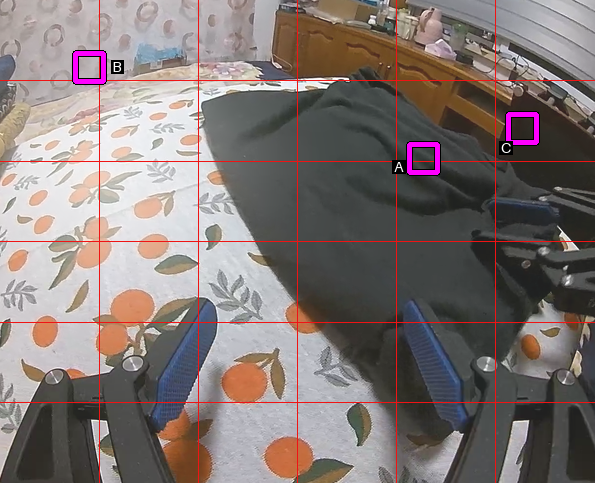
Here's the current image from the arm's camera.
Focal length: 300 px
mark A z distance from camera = 0.227 m
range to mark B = 1.328 m
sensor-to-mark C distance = 0.621 m
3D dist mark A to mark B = 2.064 m
